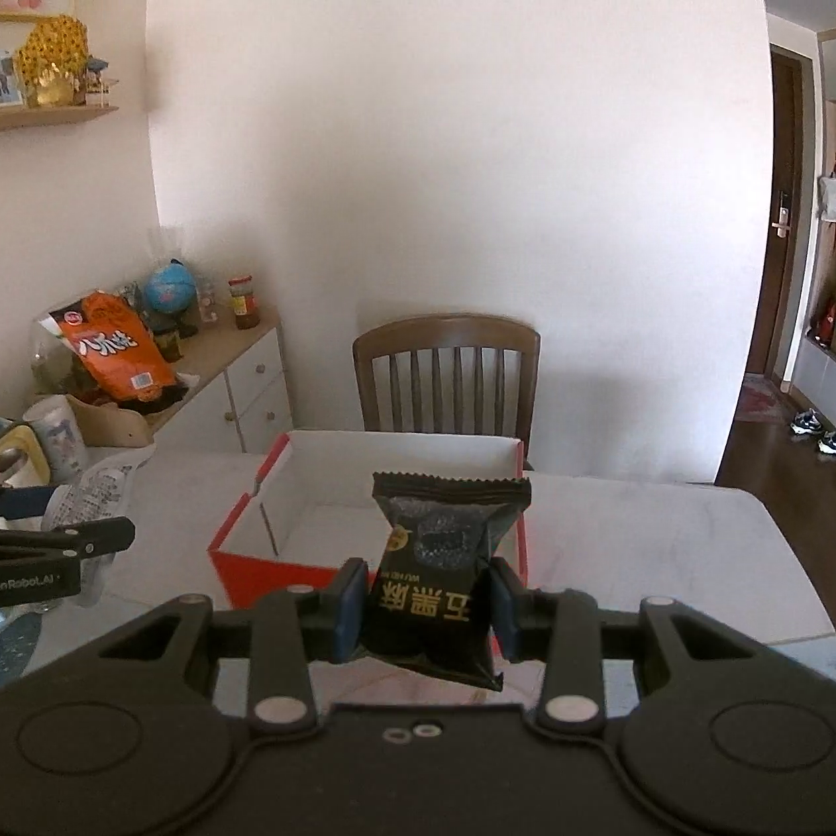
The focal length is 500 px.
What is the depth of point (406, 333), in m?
1.143
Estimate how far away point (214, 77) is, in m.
0.892
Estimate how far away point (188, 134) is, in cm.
98.3
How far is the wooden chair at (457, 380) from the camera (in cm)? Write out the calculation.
Physical size ≈ 44.4 cm
Edges: (354, 367), (535, 390)
Size in pixels = √((535 − 354)² + (390 − 367)²) = 182 px
Depth = focal length × physical size / size in pixels = 500 × 44.4 / 182 = 122.0 cm
